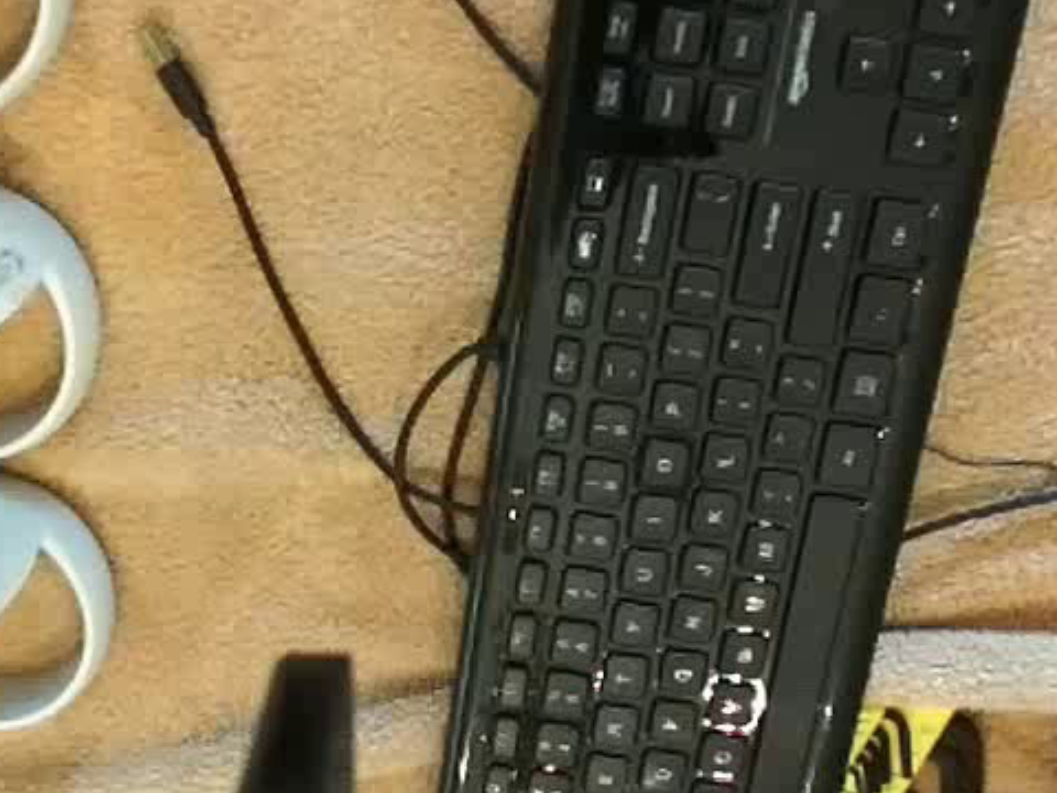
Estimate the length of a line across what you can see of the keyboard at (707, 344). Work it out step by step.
Real size ≈ 13.7 cm
Edges: (508, 312), (934, 382)
Size in the image = √((934 − 508)² + (382 − 312)²) = 432 px
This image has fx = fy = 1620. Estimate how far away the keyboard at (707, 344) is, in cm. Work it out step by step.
Depth = focal length × real size ÷ size in the image = 1620 × 13.7 ÷ 432 = 51.4 cm
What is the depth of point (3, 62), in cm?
52.8
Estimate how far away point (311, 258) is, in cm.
54.3
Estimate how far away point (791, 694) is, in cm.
54.6
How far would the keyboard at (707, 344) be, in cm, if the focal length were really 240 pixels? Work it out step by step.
Depth = focal length × real size ÷ size in the image = 240 × 13.7 ÷ 432 = 7.6 cm
